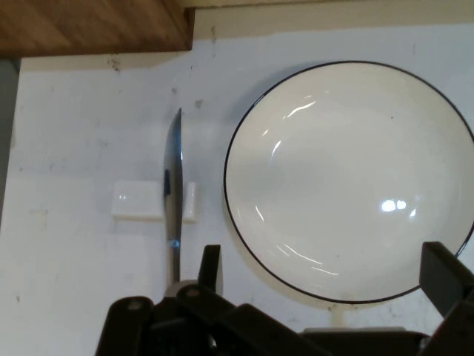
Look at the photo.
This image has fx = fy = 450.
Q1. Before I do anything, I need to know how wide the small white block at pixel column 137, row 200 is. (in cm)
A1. Probably around 4.3 centimetres.

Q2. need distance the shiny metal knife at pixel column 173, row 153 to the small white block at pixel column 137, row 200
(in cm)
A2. 5.1 centimetres or so.

